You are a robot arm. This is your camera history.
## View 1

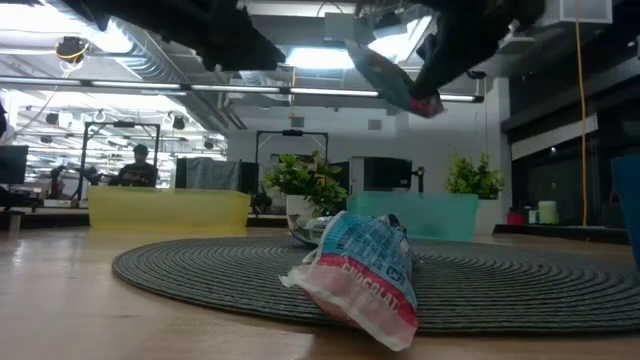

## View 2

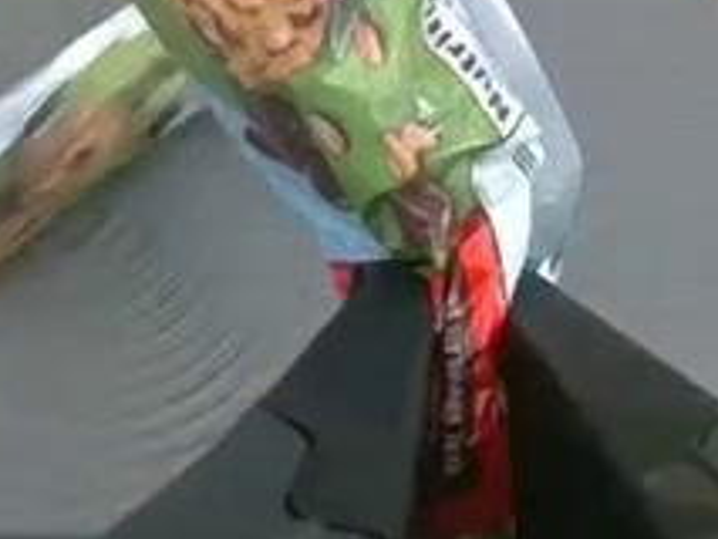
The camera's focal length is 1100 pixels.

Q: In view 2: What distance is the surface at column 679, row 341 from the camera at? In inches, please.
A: 11.0 in
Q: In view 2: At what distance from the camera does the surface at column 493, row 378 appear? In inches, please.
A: 3.9 in
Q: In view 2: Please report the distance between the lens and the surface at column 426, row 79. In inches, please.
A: 3.9 in
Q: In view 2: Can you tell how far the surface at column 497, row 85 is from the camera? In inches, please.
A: 4.1 in
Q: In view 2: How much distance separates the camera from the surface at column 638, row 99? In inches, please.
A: 11.5 in
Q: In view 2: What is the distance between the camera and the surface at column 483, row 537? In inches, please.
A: 4.0 in
